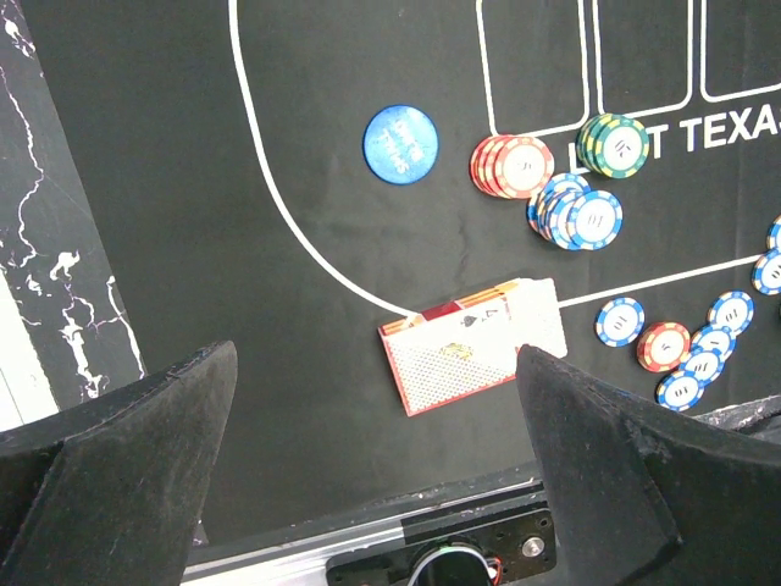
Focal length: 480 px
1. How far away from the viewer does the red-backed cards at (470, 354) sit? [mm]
336
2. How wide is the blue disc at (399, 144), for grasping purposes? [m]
0.050
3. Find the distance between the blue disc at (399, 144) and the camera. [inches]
12.1
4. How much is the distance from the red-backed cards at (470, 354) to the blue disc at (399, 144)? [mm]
150
